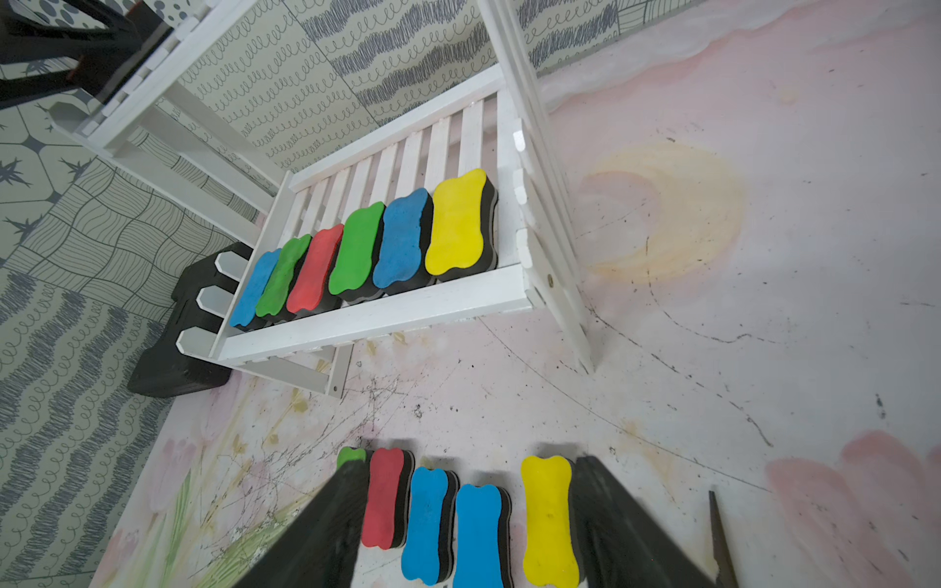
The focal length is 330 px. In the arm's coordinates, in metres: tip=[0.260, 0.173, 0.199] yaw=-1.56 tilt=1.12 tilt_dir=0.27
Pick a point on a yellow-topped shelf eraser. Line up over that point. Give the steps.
Yellow-topped shelf eraser: at (462, 254)
Spot straight below the gripper: (591, 507)
Offset right in the picture: about -0.020 m
Offset up in the picture: about 0.106 m
Picture right, in the arm's axes = (cos(yaw), sin(yaw)) = (cos(-1.56), sin(-1.56)) = (0.011, -1.000)
Picture up, in the arm's axes = (-sin(yaw), cos(yaw)) = (1.000, 0.011)
Move = offset right * picture right + offset up * picture up = -0.020 * (0.011, -1.000) + 0.106 * (1.000, 0.011) = (0.106, 0.021) m
Target = tip + move = (0.260, 0.173) + (0.106, 0.021) = (0.366, 0.194) m
Distance to move = sqrt(0.106^2 + 0.021^2) = 0.108 m
Lined up to begin with (within 0.02 m)? 0.108 >= 0.02, so no
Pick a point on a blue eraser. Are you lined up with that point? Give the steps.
Blue eraser: at (426, 556)
Spot straight below the gripper: (591, 507)
Offset right in the picture: about -0.123 m
Offset up in the picture: about -0.029 m
Picture right, in the arm's axes = (cos(yaw), sin(yaw)) = (cos(-1.56), sin(-1.56)) = (0.011, -1.000)
Picture up, in the arm's axes = (-sin(yaw), cos(yaw)) = (1.000, 0.011)
Move = offset right * picture right + offset up * picture up = -0.123 * (0.011, -1.000) + (-0.029) * (1.000, 0.011) = (-0.030, 0.123) m
Target = tip + move = (0.260, 0.173) + (-0.030, 0.123) = (0.230, 0.296) m
Distance to move = sqrt((-0.030)^2 + 0.123^2) = 0.127 m
Lined up (within 0.02 m)? 0.127 >= 0.02, so no
